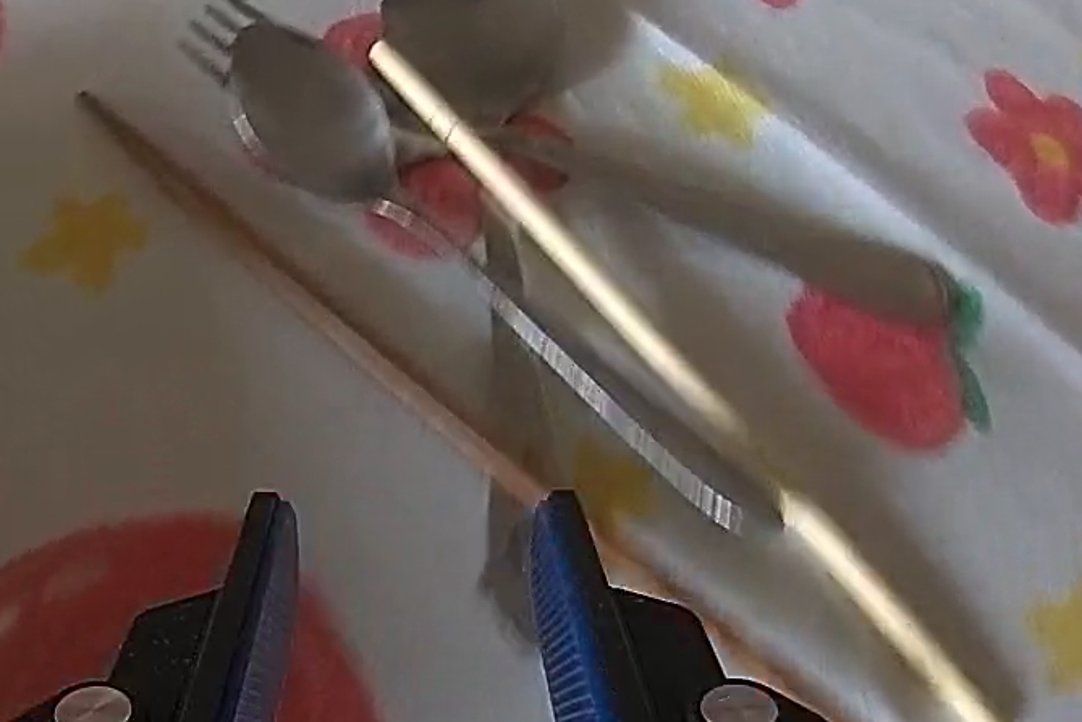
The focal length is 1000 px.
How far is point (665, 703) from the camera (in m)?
0.08
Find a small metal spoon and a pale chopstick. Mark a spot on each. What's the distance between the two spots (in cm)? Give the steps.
Small metal spoon: pixel (306, 112), depth ~ 20.3 cm
Pale chopstick: pixel (521, 206), depth ~ 19.9 cm
Difference across the image ~ 4.8 cm
Depth difference = 20.3 - 19.9 = 0.4 cm
Distance = sqrt(difference across the image**2 + depth difference**2) = sqrt(4.8**2 + 0.4**2) = 4.8 cm
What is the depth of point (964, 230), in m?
0.22
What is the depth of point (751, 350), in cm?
19.5
